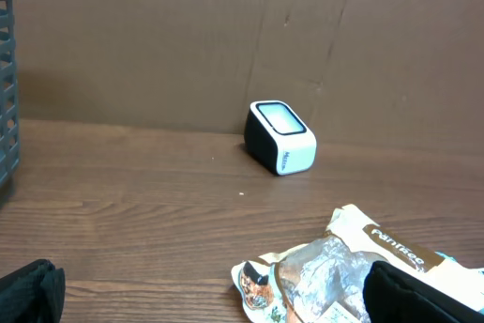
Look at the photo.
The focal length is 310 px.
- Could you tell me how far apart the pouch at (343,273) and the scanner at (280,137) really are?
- 10 inches.
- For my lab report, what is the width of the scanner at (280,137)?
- 5 inches.
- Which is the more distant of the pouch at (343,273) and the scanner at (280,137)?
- The scanner.
